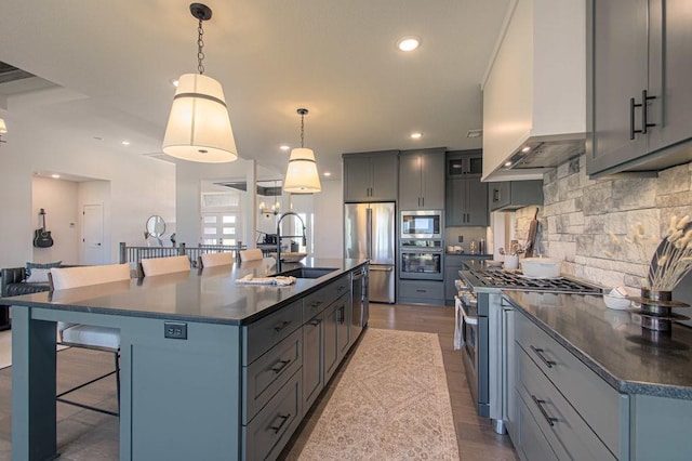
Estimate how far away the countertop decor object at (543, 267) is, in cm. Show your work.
Endpoints: (520, 267), (561, 268)
Real size ≈ 28.0 cm
Size in the image = √((561 − 520)² + (268 − 267)²) = 41 px
Focal length ≈ 320 px
Distance from the camera = focal length × real size / size in the image = 320 × 28.0 / 41 = 218.5 cm
